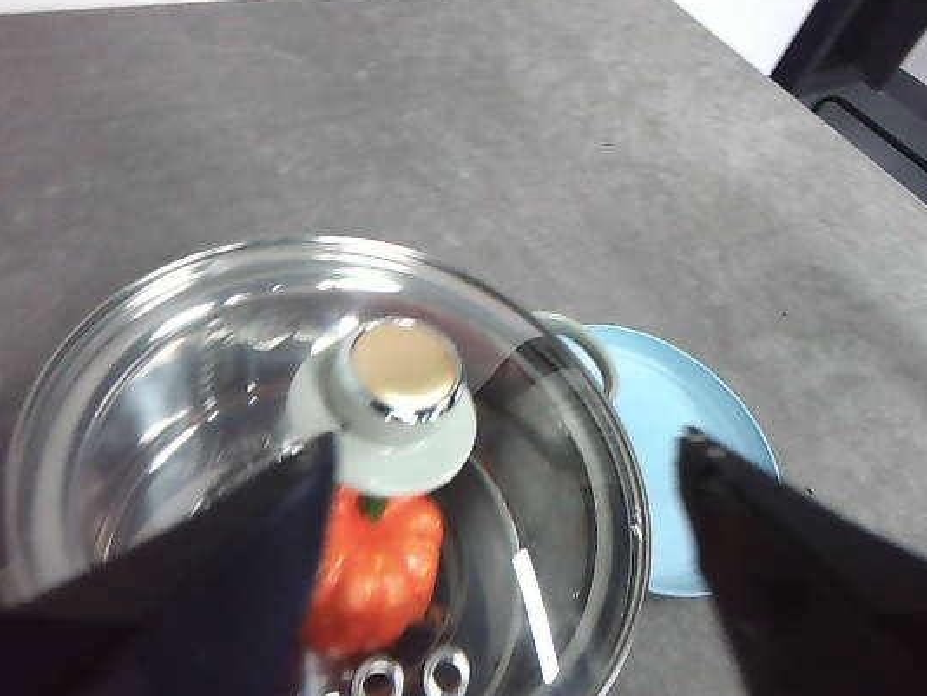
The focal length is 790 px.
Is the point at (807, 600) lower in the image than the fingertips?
yes
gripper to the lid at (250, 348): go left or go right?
left
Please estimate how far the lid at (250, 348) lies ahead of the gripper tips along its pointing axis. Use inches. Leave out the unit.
9.0
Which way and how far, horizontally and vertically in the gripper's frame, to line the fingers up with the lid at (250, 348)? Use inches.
4.8 left, 3.3 down
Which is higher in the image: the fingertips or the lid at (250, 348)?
the lid at (250, 348)
